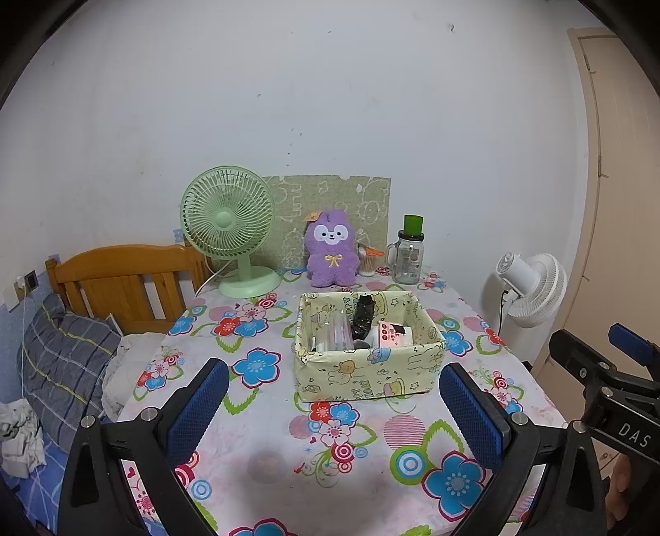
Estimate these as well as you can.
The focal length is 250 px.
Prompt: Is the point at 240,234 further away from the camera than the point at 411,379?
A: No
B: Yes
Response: B

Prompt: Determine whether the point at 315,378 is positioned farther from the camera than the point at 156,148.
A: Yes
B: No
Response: B

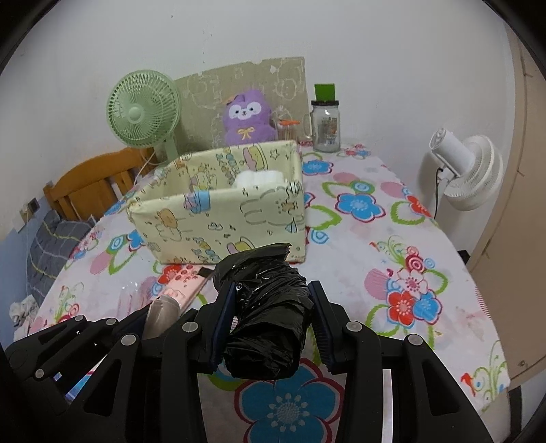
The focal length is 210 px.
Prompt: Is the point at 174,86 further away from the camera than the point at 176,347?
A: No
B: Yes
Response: B

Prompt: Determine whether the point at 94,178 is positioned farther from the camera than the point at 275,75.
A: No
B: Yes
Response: B

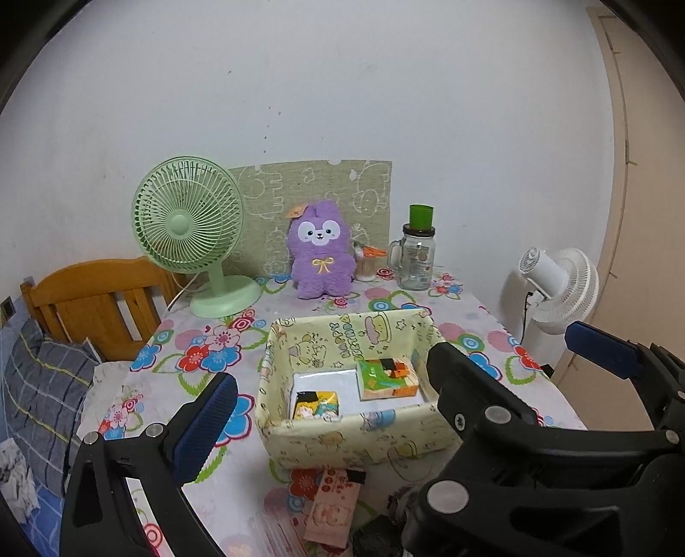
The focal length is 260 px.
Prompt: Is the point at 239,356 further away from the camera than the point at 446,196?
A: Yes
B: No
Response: B

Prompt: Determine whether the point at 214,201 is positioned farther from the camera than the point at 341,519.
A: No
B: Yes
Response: B

